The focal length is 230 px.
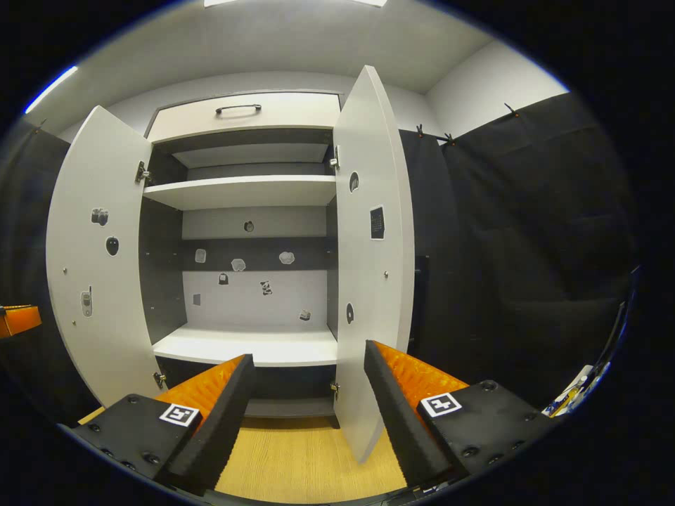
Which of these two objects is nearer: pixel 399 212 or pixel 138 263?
pixel 399 212

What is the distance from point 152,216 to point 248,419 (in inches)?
34.93

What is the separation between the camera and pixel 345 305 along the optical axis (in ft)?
1.500

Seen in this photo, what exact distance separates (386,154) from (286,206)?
0.621 meters

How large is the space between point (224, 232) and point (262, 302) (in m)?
0.333

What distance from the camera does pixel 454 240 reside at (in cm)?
111.6

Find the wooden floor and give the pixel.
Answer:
(301, 460)

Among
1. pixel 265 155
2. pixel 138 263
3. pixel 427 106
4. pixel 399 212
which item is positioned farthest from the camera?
pixel 427 106

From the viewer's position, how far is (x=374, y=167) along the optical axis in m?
0.290

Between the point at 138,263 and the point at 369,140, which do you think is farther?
the point at 138,263

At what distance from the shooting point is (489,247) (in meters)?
0.978

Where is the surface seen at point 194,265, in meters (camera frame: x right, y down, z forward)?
(-0.538, 0.051, 0.725)

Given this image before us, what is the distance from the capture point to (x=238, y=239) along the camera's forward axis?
0.771m

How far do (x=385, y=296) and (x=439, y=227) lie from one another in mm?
989

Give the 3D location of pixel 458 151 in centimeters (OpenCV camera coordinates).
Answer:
(77.6, -70.0, 110.8)

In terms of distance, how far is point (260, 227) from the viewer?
31.14 inches

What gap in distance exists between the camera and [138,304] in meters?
0.397

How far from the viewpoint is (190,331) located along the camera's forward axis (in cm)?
62.0
